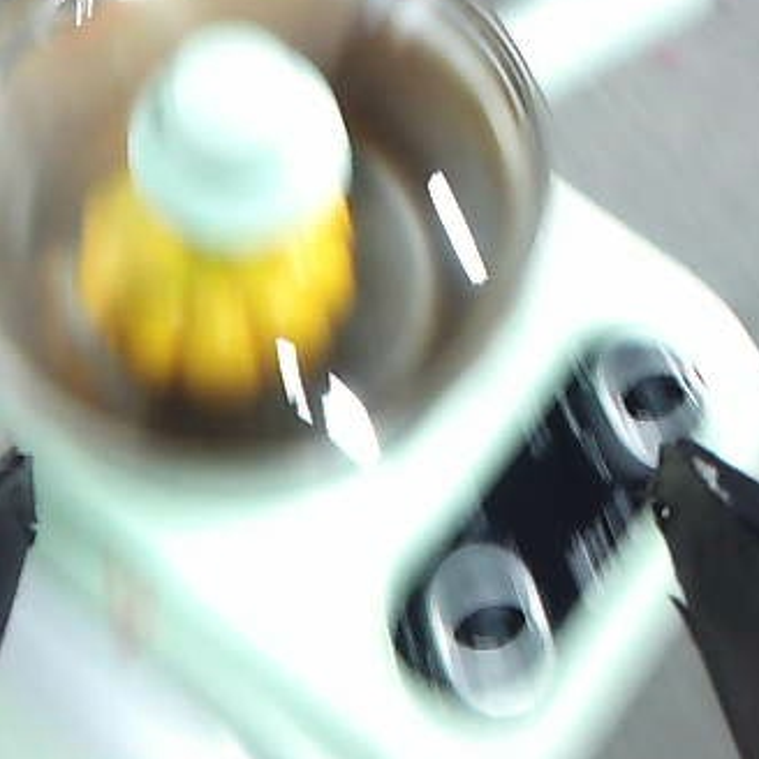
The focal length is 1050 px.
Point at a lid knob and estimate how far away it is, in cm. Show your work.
Location: (241, 133)
Edges: (166, 216), (314, 68)
Size in pixels = sqrt((314 - 166)^2 + (216 - 68)^2) = 209 px
True size: about 4.6 cm
Distance = focal length * true size / size in pixels = 1050 * 4.6 / 209 = 23.1 cm
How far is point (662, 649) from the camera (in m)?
0.359
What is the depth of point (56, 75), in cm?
26.0
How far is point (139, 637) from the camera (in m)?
0.289
